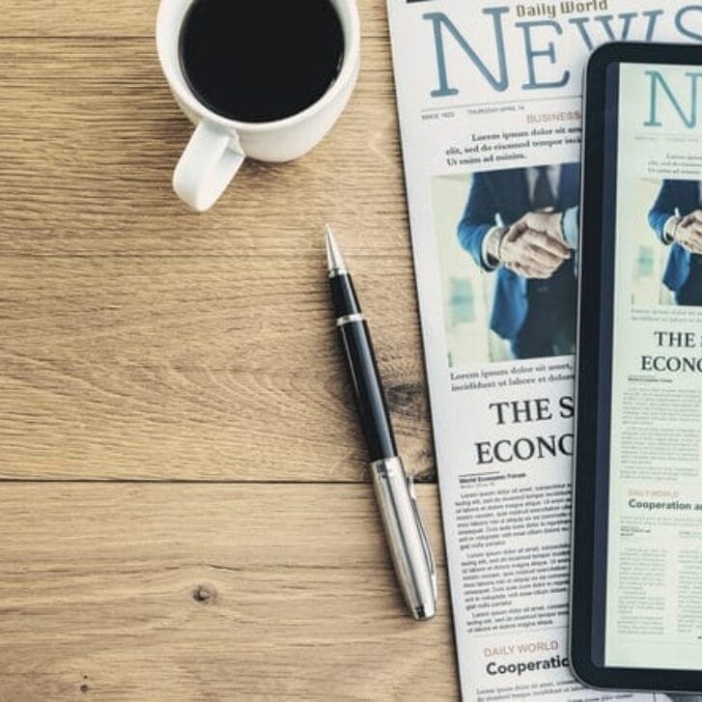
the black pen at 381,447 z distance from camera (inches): 26.0
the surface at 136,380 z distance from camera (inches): 26.5
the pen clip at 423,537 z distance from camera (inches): 26.2
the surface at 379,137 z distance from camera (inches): 26.6
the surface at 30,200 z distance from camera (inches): 26.6
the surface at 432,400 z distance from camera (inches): 26.5
